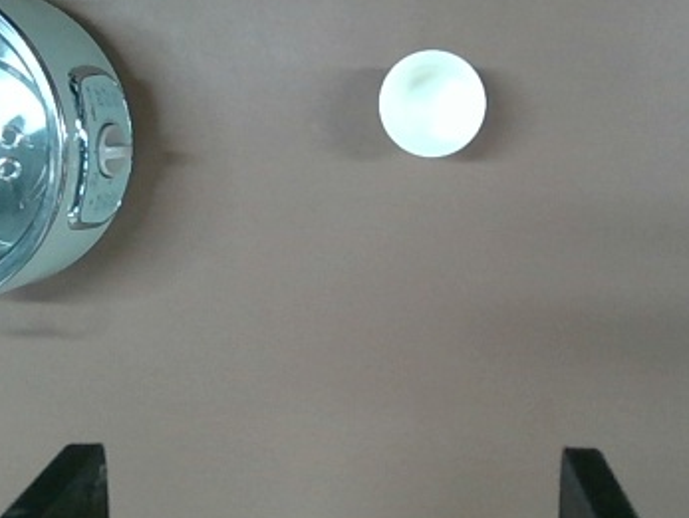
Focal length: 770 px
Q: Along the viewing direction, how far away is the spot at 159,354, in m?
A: 0.701
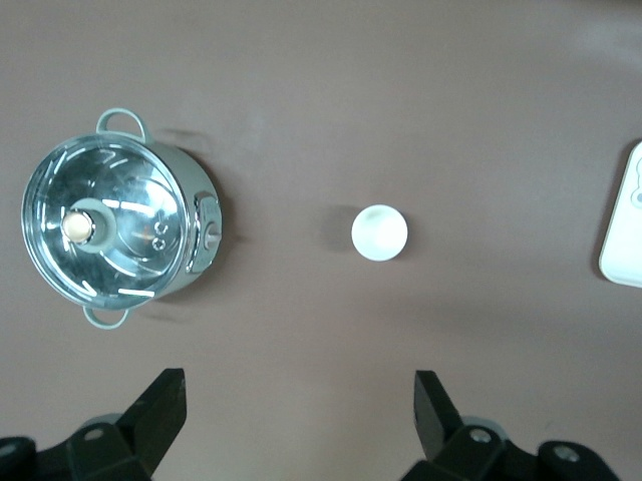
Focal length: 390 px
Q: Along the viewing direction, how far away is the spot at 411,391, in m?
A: 0.651
